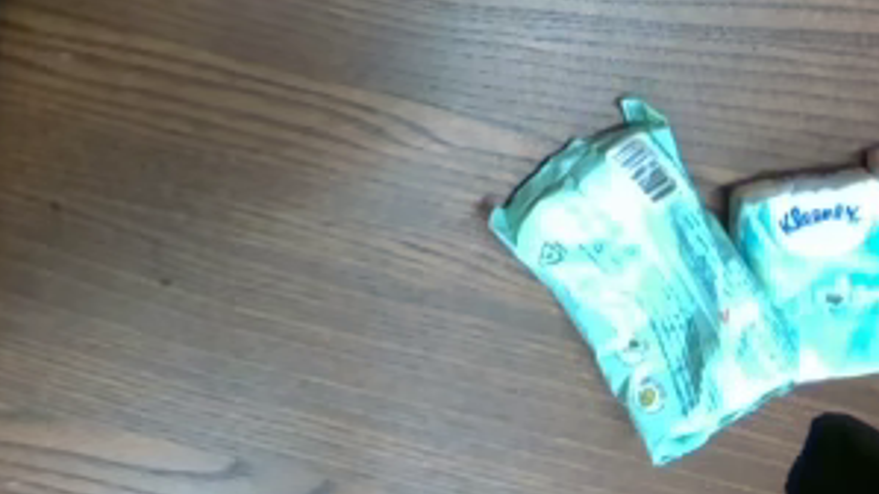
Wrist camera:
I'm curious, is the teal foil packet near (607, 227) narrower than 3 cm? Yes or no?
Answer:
No
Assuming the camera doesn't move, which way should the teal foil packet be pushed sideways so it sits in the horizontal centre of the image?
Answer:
Left
